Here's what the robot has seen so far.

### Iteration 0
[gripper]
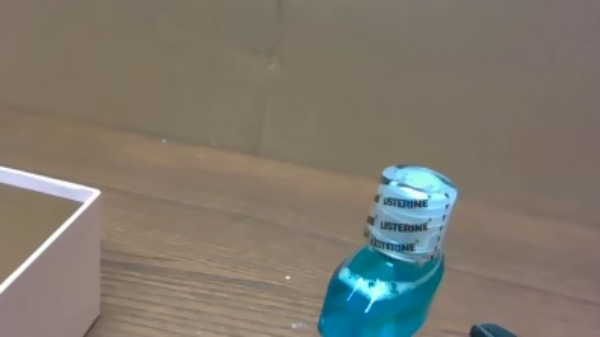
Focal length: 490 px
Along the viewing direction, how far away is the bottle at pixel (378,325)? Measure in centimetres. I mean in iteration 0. Roughly 21.4 centimetres from the viewpoint.

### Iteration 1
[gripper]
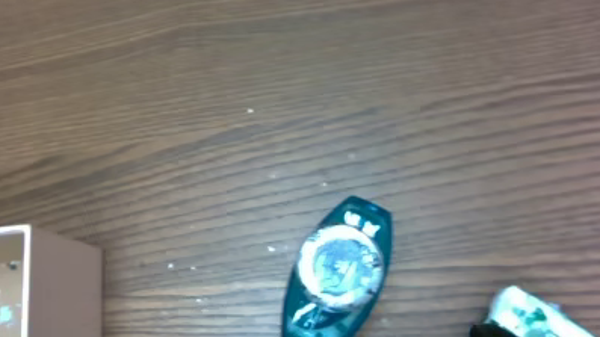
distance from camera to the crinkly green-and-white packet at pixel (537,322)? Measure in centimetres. It's 30.9 centimetres away.
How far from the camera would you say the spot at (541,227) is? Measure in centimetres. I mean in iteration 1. About 35.3 centimetres.

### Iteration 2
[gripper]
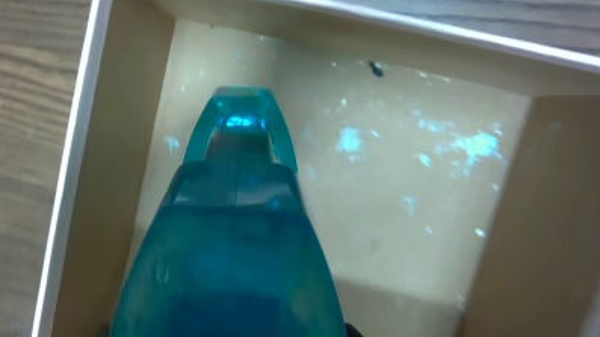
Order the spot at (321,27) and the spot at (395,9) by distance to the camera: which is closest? Looks like the spot at (321,27).
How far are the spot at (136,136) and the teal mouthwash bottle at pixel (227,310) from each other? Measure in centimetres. Somewhere around 17.6 centimetres.
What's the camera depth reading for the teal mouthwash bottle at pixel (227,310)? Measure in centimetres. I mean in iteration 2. Looks like 6.3 centimetres.
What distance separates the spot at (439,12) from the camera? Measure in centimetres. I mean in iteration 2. It's 25.3 centimetres away.
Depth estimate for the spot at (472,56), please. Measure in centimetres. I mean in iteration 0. It's 57.0 centimetres away.
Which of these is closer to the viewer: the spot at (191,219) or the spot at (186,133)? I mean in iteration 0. That's the spot at (191,219).
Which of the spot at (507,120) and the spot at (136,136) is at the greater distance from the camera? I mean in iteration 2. The spot at (507,120) lies farther out.
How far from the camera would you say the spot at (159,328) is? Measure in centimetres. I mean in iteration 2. Close to 6.3 centimetres.
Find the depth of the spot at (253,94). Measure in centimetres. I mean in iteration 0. I'd say 60.9 centimetres.
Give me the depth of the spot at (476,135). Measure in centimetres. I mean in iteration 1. Roughly 37.4 centimetres from the viewpoint.
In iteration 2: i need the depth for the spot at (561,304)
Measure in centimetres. Estimated at 19.5 centimetres.
